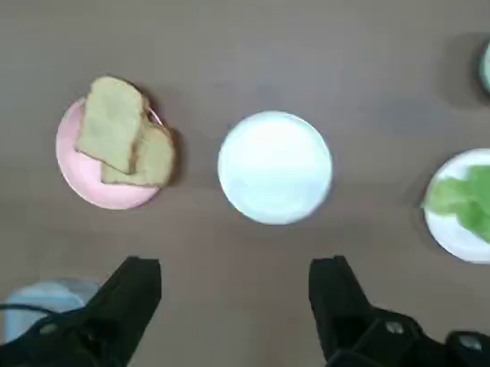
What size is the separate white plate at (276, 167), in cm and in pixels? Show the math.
True size ≈ 18.6 cm
Edges: (218, 167), (331, 167)
Size in pixels = 331 - 218 = 113 px
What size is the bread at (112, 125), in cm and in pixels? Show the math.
True size ≈ 13.7 cm
Edges: (104, 162), (123, 80)
Size in pixels = √((123 - 104)² + (162 - 80)²) = 84 px
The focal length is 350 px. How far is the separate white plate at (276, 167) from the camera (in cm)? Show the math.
Distance from the camera = focal length · true size / size in pixels = 350 · 18.6 / 113 = 57.6 cm
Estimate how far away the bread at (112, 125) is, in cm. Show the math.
Distance from the camera = focal length · true size / size in pixels = 350 · 13.7 / 84 = 57.1 cm
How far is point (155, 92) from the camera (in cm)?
59.9
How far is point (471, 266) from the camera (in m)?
0.582
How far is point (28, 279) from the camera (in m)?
0.653
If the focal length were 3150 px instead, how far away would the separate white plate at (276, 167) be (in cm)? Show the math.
Distance from the camera = focal length · true size / size in pixels = 3150 · 18.6 / 113 = 518.5 cm
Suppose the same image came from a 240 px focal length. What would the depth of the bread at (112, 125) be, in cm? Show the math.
Distance from the camera = focal length · true size / size in pixels = 240 · 13.7 / 84 = 39.1 cm
